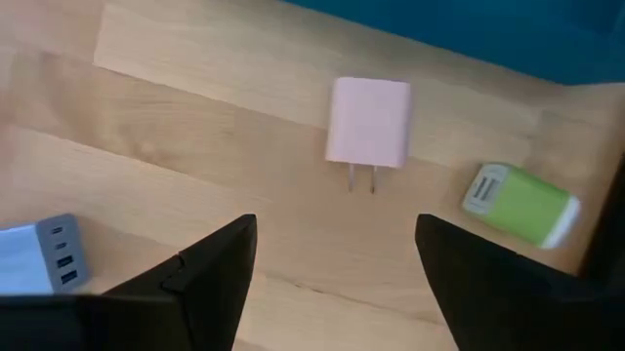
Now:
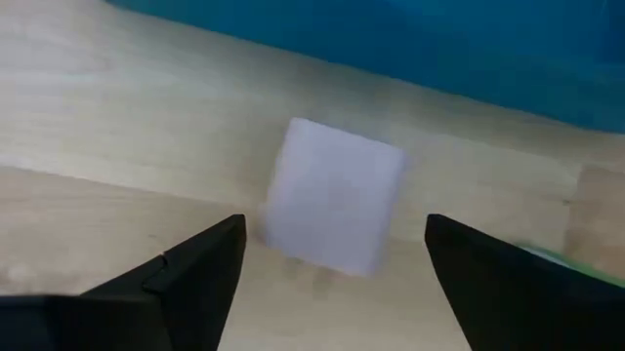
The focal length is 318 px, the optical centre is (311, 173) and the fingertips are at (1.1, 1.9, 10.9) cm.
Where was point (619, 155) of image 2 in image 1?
[573, 105]
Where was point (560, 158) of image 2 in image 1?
[524, 104]
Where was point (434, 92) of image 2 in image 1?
[437, 50]
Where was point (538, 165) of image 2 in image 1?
[507, 107]
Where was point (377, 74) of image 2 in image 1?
[397, 36]
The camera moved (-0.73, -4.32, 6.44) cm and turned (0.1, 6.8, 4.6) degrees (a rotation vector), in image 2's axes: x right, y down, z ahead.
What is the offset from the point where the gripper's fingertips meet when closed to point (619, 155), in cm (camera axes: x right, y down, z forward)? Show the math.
Same point in image 1: (573, 105)
Lens distortion: small
With the camera's turn undone = (573, 105) rotated by (-0.1, -6.8, -4.6) degrees = (509, 93)
Shift in x = 509 − 619 = -110 px
Pixels from centre = 509 − 311 = 198 px
Depth = (focal length × move right − pixels from centre × move ahead) ÷ shift = (318 × (-0.73) − 198 × 6.44) ÷ (-110) = (-232.14 − 1275.12) ÷ (-110) = -1507.26 ÷ (-110) = 13.7 cm
Right of the camera = (x − centre x) × depth ÷ focal length = (619 − 311) × 13.7 ÷ 318 = 13.3 cm
Down from the camera = (y − centre y) × depth ÷ focal length = (155 − 173) × 13.7 ÷ 318 = -0.8 cm
From the fingertips = (right, down, depth) − fingertips = (13.3, -0.8, 13.7) − (1.1, 1.9, 10.9) = (12.2, -2.7, 2.8) cm
Between the fingers? no
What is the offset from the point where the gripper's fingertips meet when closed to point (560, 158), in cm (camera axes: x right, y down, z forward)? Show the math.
Same point in image 1: (524, 104)
Lens distortion: small
With the camera's turn undone = (524, 104) rotated by (-0.1, -6.8, -4.6) degrees = (467, 95)
Shift in x = 467 − 560 = -93 px
Pixels from centre = 467 − 311 = 156 px
Depth = (focal length × move right − pixels from centre × move ahead) ÷ shift = (318 × (-0.73) − 156 × 6.44) ÷ (-93) = (-232.14 − 1004.64) ÷ (-93) = -1236.78 ÷ (-93) = 13.3 cm
Right of the camera ≈ 10.6 cm
Down from the camera ≈ -0.6 cm
From the fingertips = (right, down, depth) − fingertips = (10.6, -0.6, 13.3) − (1.1, 1.9, 10.9) = (9.5, -2.5, 2.4) cm
Between the fingers? no
